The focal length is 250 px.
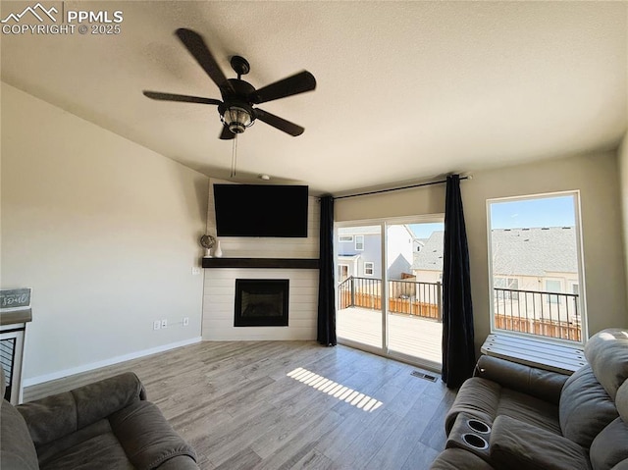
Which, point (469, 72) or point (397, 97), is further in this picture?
point (397, 97)

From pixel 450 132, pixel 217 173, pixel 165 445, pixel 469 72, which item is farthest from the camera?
pixel 217 173

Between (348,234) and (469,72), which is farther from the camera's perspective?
(348,234)

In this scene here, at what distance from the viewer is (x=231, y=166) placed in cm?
366

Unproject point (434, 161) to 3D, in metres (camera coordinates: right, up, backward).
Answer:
(1.38, 0.85, -2.85)

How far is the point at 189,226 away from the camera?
3977 mm

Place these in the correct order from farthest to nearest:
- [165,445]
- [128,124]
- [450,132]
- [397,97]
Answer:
[128,124], [450,132], [397,97], [165,445]

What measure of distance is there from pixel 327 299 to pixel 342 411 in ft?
6.14

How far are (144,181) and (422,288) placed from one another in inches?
174

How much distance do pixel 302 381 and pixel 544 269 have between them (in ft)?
9.74

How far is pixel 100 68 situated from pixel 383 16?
2216 millimetres

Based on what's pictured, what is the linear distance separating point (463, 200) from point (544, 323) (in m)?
1.61

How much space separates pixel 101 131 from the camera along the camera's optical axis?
3064 mm

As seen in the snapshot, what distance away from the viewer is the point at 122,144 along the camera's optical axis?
3238 millimetres

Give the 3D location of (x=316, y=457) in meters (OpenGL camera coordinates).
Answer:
(0.02, -1.62, -1.80)

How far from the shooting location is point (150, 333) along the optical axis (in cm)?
349

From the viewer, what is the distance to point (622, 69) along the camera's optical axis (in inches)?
57.3

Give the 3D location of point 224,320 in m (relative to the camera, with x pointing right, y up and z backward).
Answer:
(-1.49, -1.42, -4.11)

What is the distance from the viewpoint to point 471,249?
3.01m

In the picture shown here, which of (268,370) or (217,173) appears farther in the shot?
(217,173)

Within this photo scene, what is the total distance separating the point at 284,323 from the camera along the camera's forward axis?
167 inches

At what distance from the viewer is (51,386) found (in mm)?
2637

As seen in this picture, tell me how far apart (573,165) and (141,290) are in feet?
17.3
